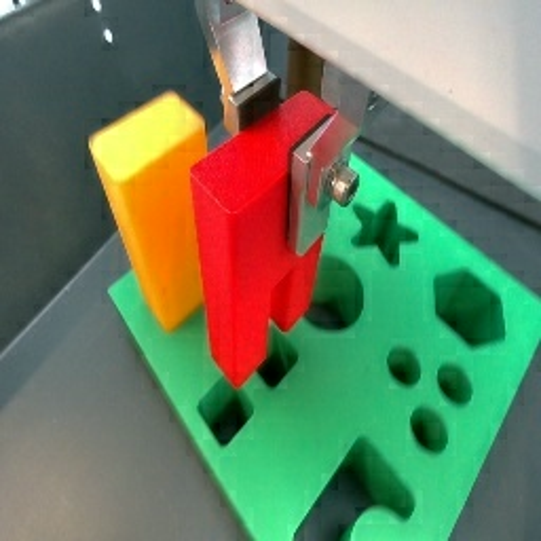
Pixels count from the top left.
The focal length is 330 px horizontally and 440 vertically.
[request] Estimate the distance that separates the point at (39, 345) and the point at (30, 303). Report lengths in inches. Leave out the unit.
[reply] 1
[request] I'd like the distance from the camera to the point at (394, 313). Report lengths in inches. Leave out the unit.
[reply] 9
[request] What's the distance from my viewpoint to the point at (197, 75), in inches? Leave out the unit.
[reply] 15
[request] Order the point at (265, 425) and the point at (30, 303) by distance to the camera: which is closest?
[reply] point at (265, 425)
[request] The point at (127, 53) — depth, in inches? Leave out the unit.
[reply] 12
